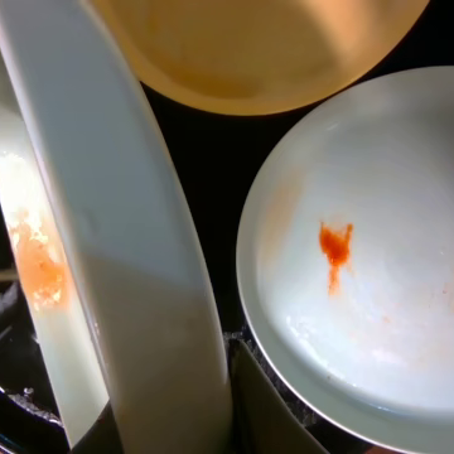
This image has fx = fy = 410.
Report the horizontal and vertical correction that brings the gripper in line with the pale yellow plate at 249,51. Answer in centimeters. Roughly is fine. right: 4 cm and up: 7 cm
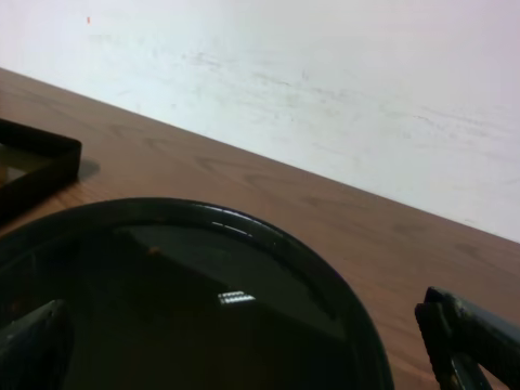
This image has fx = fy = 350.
Report the horizontal and vertical correction that brings the gripper in line with the tray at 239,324. Answer in centimeters. Roughly is fine. right: 0 cm and down: 16 cm
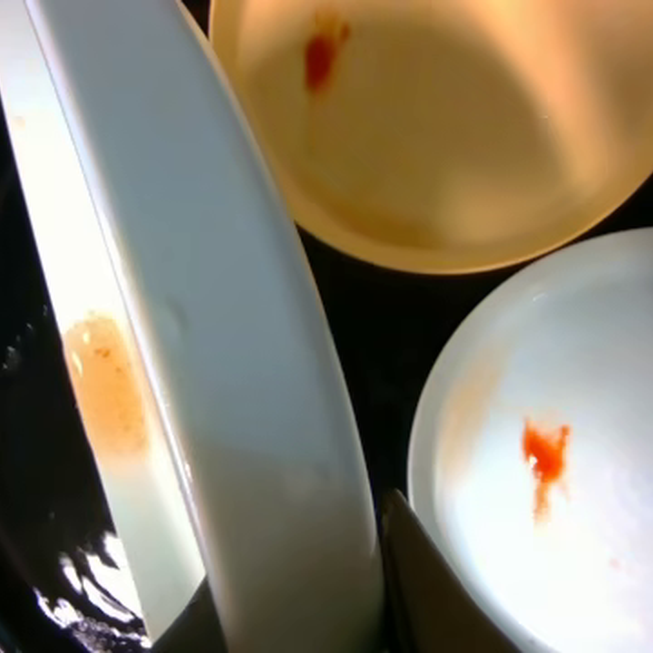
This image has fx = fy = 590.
Report the horizontal and vertical correction that brings the gripper in line with the yellow plate at 463,126. Answer in centimeters. Roughly is fine. right: 6 cm and up: 5 cm
